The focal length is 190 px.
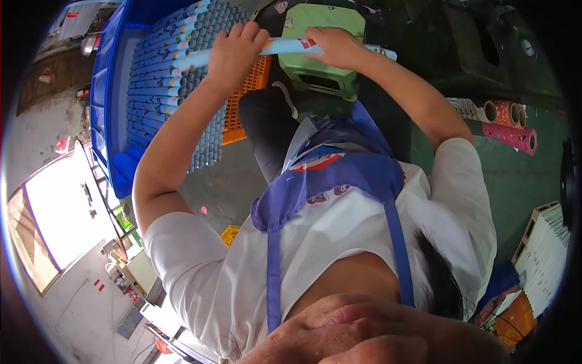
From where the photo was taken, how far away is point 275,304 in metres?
0.160

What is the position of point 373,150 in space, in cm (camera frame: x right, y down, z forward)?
(18.8, -7.9, 39.5)

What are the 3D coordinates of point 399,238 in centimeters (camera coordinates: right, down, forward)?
(11.6, 5.8, 17.0)

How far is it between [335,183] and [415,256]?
0.406 ft

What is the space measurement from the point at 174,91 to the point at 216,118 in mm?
219

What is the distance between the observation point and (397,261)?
153mm

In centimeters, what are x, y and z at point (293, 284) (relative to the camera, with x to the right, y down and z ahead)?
(0.2, 10.2, 17.2)

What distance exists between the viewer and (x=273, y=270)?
18.6 centimetres

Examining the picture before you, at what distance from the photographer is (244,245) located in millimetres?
212

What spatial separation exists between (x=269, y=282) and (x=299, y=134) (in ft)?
1.483

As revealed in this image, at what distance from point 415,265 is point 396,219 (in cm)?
5.8

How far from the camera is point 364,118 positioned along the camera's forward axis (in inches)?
18.46

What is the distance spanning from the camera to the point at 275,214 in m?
0.242

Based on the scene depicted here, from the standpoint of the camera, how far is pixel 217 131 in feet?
2.144

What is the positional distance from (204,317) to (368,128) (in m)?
0.520

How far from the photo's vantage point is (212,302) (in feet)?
0.510

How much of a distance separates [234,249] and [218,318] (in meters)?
0.089

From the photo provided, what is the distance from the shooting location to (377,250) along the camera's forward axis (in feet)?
0.577

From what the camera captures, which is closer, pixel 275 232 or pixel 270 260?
pixel 270 260
